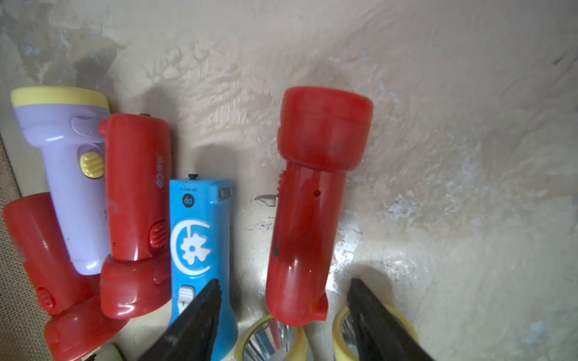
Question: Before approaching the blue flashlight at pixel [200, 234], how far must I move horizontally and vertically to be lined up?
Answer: Left: 53 millimeters / up: 5 millimeters.

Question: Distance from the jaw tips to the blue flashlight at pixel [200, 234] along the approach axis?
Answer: Around 33 millimeters.

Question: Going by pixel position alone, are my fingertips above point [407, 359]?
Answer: Yes.

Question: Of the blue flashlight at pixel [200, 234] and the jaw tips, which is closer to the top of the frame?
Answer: The blue flashlight at pixel [200, 234].

